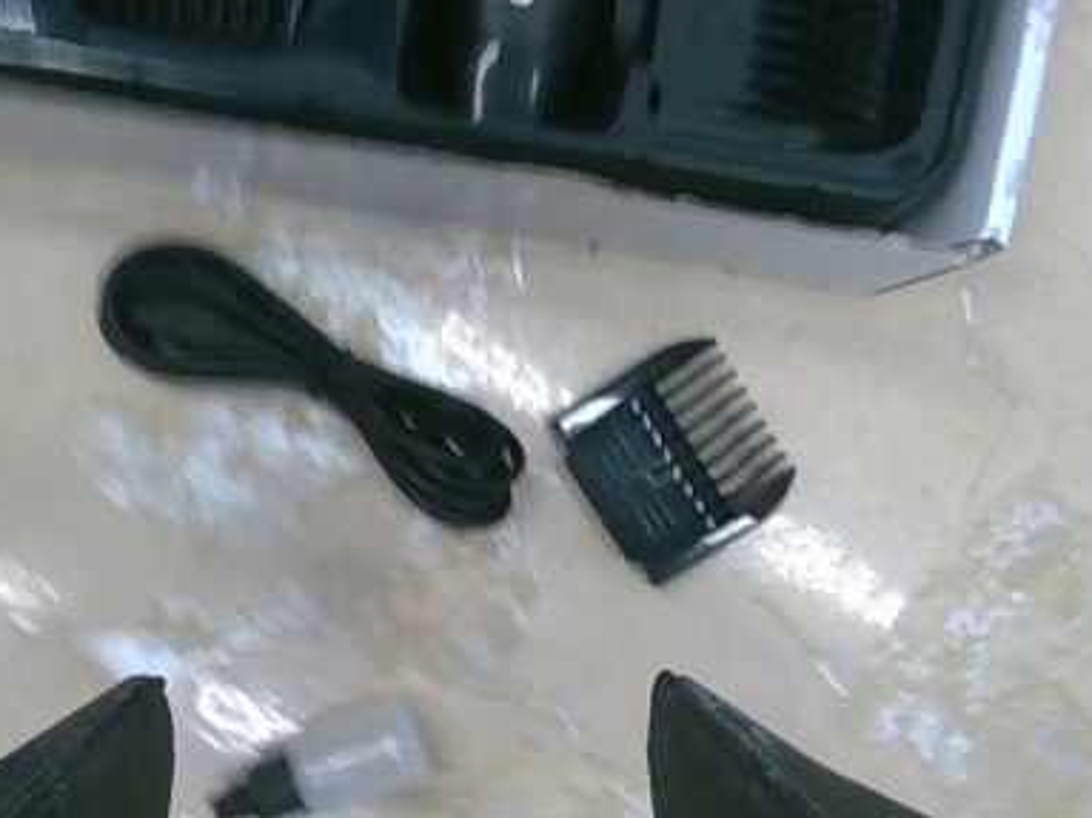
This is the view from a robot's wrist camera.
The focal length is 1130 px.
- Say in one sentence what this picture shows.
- A black comb attachment, a black cable and a small bottle lie on a shiny beige marbled surface beside a box with a black tray, with two dark gripper fingers at the bottom edge.
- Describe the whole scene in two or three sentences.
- A pale box holding a black moulded tray with what look like clipper parts runs along the top of the view. Below it, on a glossy beige marbled surface, are a black cable, a black comb attachment and a small translucent bottle with a black tip. Two dark gripper fingers reach in from the bottom edge.
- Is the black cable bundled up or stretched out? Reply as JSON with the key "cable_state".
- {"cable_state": "bundled up"}
- Width of the black comb attachment @ x=677, y=454 greater than 0.1 metres? True or false?
- false
